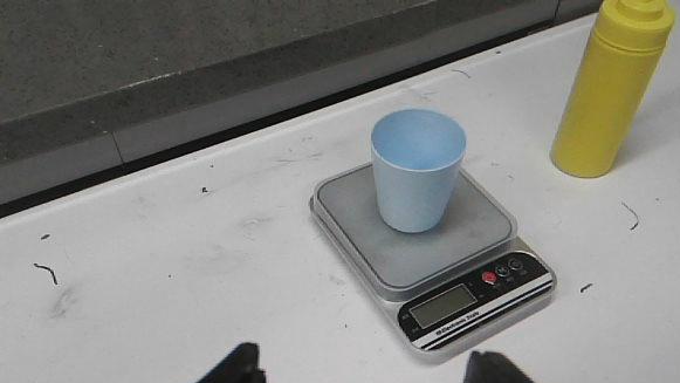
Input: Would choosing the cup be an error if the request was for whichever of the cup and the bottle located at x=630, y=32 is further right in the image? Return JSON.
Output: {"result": "yes"}
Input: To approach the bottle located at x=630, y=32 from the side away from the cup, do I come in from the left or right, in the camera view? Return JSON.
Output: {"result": "right"}
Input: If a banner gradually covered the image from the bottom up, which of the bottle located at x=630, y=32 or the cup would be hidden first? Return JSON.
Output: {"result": "the cup"}
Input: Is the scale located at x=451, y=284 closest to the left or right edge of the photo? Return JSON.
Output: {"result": "right"}
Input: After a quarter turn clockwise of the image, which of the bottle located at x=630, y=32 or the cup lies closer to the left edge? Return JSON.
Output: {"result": "the cup"}
